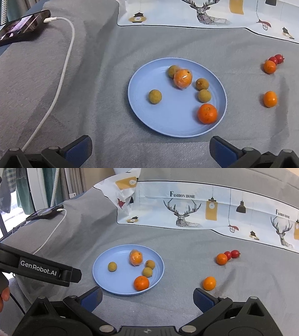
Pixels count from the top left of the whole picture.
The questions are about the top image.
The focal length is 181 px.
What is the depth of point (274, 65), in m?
0.407
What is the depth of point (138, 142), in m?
0.294
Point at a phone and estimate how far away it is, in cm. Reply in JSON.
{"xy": [15, 30], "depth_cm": 22.4}
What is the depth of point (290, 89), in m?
0.382
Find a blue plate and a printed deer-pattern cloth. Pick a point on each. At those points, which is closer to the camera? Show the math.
Blue plate: pixel (142, 101), depth ≈ 34.7 cm
Printed deer-pattern cloth: pixel (205, 2), depth ≈ 60.4 cm
Comparison: 34.7 < 60.4
Answer: blue plate
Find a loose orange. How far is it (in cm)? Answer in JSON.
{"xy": [270, 99], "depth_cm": 34.3}
